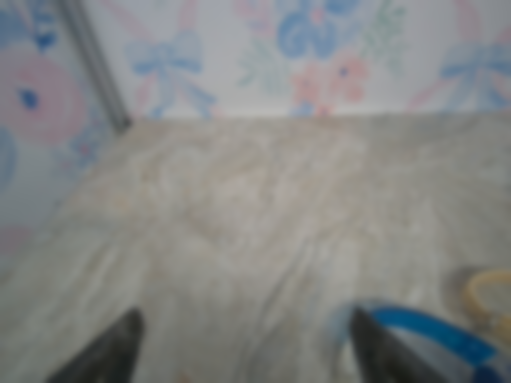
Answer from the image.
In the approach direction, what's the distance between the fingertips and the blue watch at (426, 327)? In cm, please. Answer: 2.5
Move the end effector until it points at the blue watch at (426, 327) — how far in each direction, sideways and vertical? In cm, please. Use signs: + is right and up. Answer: [11.6, -4.6]
